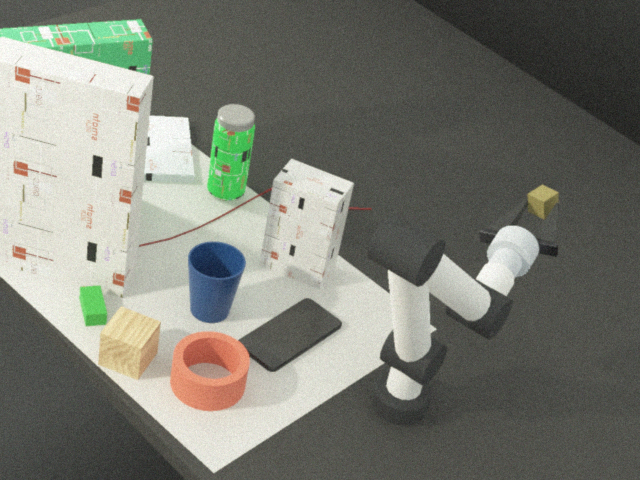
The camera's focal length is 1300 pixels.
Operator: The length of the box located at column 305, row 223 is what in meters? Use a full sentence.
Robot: The maximum extent of the box located at column 305, row 223 is roughly 0.17 metres.
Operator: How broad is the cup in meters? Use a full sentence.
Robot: The breadth of the cup is about 0.07 metres.
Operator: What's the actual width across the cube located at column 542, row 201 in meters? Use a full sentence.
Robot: The width across the cube located at column 542, row 201 works out to 0.04 metres.
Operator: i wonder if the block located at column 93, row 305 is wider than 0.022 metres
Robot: Yep.
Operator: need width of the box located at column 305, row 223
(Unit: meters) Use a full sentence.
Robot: The box located at column 305, row 223 measures 0.11 metres across.
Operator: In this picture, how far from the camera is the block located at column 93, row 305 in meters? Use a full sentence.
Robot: The range from the camera to the block located at column 93, row 305 is 1.78 metres.
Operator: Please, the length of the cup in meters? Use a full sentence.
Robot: The length of the cup is about 0.11 metres.
